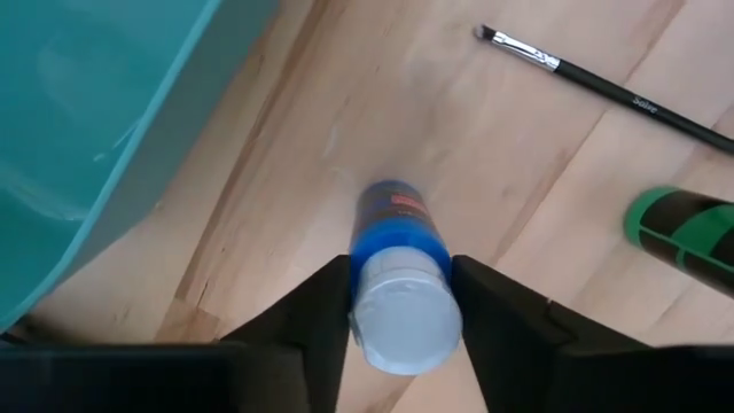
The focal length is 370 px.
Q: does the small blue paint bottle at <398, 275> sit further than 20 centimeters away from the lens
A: No.
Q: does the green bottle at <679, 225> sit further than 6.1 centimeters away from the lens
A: Yes.
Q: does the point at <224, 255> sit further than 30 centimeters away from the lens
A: No.
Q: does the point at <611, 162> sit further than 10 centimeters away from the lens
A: Yes.
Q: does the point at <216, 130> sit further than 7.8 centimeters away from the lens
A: Yes.
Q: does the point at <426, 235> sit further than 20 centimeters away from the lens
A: No.
